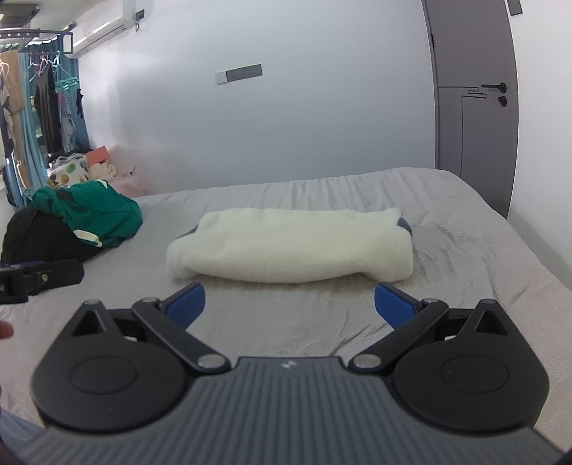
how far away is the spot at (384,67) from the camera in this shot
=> Along the camera's viewing axis, the spot at (384,67) is 142.0 cm out.
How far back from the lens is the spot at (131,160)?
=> The camera is separated from the spot at (131,160) by 180.9 cm.
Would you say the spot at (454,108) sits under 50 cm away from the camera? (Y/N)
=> N
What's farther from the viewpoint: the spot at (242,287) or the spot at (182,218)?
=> Comparing the spot at (242,287) with the spot at (182,218), the object at greater depth is the spot at (182,218).
